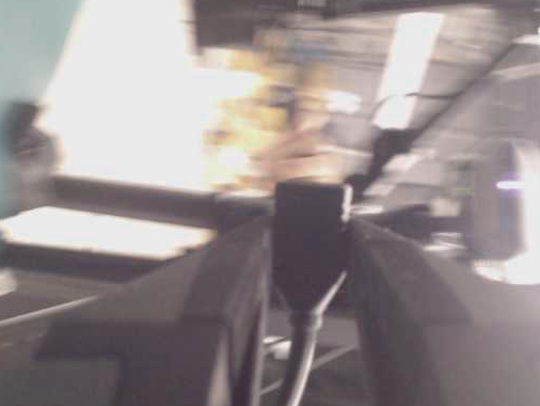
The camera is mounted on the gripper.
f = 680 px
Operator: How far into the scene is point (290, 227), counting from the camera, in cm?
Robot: 15.6
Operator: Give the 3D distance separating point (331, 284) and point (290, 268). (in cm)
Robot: 1.0
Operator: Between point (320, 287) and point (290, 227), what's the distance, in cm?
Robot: 1.6
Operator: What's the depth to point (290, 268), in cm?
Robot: 15.6
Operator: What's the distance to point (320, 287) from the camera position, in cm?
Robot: 15.6
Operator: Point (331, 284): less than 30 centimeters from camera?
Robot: yep
